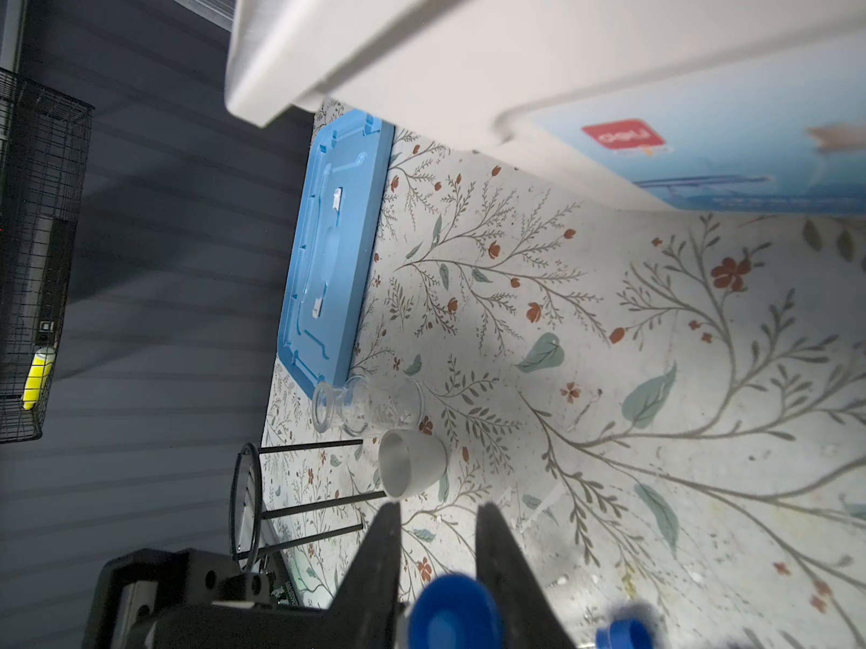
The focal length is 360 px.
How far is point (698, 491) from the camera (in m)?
0.147
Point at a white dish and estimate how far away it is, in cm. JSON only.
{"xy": [411, 464], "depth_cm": 24.0}
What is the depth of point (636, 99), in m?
0.070
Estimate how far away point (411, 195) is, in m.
0.351
